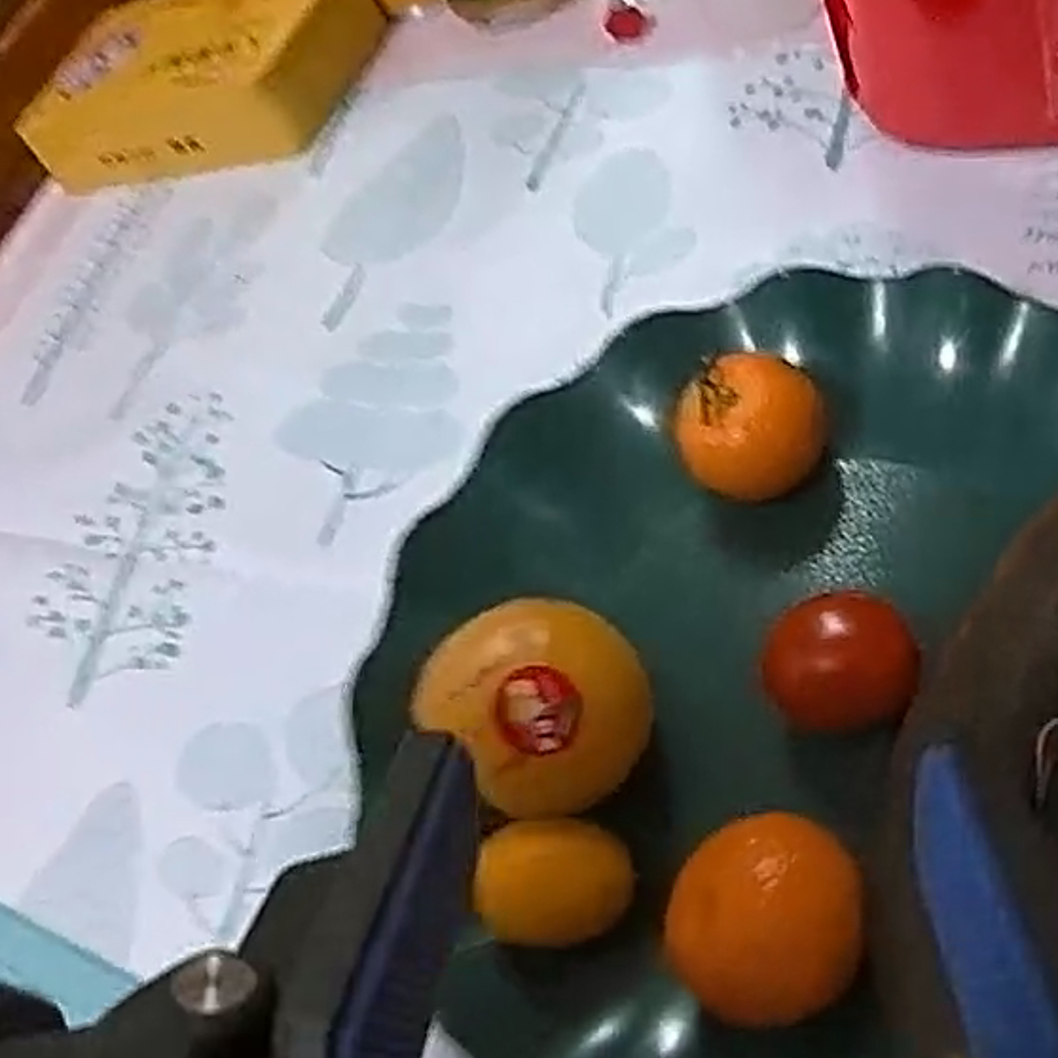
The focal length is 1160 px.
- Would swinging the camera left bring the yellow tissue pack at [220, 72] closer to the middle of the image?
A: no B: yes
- B
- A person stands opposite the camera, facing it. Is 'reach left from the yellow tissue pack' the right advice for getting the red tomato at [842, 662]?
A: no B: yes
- B
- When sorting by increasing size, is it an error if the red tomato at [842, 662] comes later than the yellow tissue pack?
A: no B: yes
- B
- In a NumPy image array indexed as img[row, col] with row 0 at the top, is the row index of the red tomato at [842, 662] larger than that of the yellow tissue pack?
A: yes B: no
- A
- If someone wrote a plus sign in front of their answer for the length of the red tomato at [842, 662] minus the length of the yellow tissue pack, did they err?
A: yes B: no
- A
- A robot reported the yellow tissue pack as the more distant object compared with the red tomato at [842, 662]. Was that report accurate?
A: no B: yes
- B
